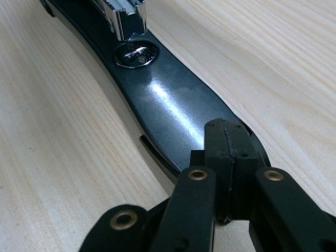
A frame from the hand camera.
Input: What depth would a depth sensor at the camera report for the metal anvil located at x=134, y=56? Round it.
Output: 0.14 m
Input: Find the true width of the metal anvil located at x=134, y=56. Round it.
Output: 0.03 m
